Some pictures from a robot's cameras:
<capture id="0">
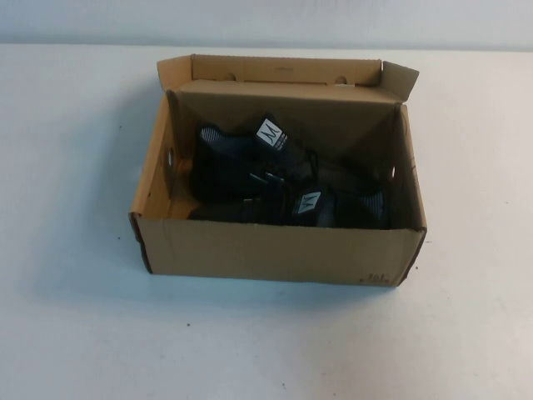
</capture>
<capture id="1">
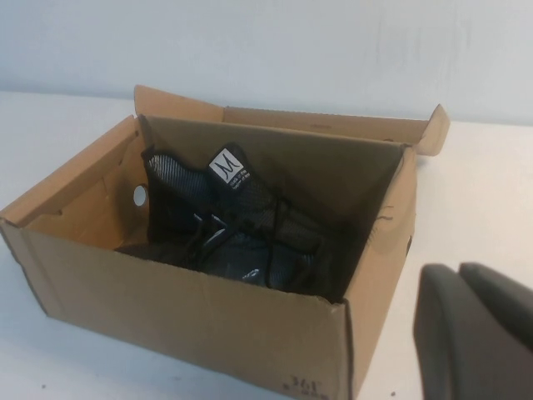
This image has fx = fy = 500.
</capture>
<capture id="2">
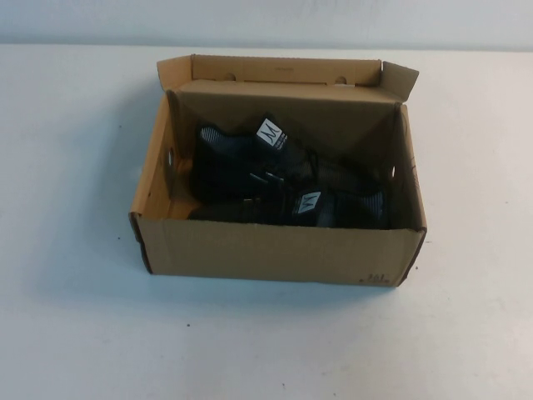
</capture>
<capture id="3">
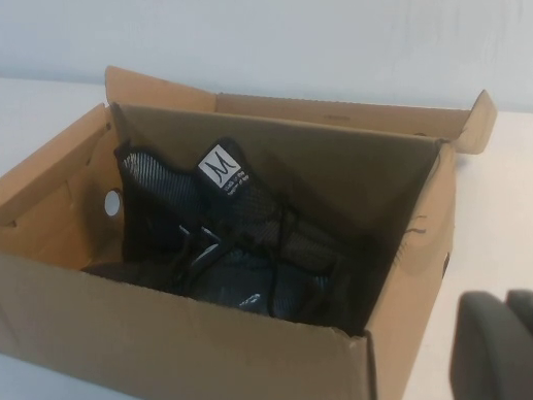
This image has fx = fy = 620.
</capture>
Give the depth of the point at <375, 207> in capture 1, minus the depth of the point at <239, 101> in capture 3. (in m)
-0.302 m

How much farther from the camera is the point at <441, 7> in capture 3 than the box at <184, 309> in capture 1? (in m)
0.311 m

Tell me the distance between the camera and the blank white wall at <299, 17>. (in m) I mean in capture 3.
approximately 0.775 m

